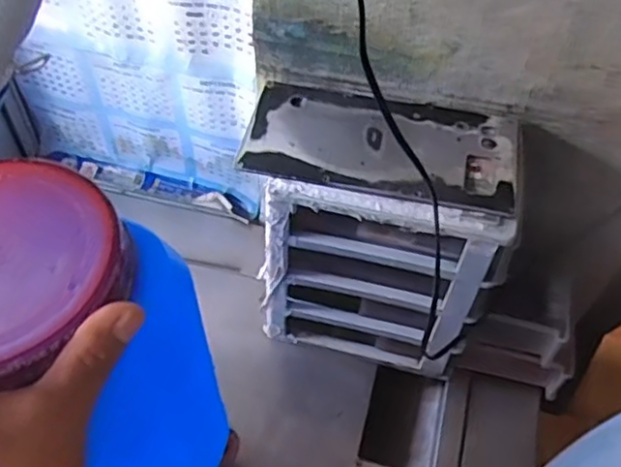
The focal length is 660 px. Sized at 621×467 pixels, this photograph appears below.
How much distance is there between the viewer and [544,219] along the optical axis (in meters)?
0.721

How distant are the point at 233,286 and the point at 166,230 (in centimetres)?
13.9

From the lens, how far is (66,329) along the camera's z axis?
279 mm

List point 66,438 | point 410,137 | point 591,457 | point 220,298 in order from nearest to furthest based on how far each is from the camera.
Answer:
point 66,438 → point 591,457 → point 410,137 → point 220,298

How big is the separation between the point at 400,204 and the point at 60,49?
0.456m

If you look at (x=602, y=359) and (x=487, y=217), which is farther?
(x=602, y=359)

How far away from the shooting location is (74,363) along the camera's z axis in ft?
0.897

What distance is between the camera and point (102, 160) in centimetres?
91.3

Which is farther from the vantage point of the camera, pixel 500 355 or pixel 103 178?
pixel 103 178

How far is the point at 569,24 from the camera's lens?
544 millimetres

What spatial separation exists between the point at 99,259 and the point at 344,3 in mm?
370

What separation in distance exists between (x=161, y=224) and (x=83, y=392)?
616 mm

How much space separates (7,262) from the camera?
30.2cm

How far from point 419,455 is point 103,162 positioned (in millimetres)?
565

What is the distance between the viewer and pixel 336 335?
737 mm

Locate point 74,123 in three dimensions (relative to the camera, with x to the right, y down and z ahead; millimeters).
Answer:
(-312, -146, 872)

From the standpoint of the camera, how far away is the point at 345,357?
2.457ft

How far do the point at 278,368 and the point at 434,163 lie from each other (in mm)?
303

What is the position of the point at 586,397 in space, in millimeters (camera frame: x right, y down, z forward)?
(622, 369, 1482)

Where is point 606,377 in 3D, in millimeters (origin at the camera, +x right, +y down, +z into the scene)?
(676, 327, 1499)

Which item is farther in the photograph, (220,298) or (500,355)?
(220,298)

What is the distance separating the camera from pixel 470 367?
72.3 cm

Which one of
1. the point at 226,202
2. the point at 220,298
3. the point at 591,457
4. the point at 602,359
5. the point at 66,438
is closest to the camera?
the point at 66,438
